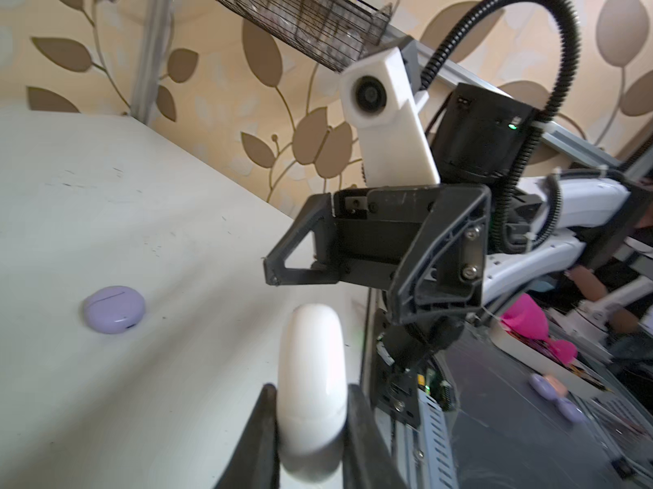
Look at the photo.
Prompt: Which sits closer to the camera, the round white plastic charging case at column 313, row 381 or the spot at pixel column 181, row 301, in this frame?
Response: The round white plastic charging case at column 313, row 381 is the nearer one.

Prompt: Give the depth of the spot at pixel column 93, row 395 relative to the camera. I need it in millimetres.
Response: It's 211 millimetres away.

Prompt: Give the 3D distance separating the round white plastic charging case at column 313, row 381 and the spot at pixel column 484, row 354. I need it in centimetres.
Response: Just about 66.6 centimetres.

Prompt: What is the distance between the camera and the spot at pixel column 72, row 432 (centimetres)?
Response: Its depth is about 18.9 centimetres.

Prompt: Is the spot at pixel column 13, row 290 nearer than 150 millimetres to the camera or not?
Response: No

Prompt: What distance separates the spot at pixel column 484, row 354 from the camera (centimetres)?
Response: 61.2 centimetres or so.

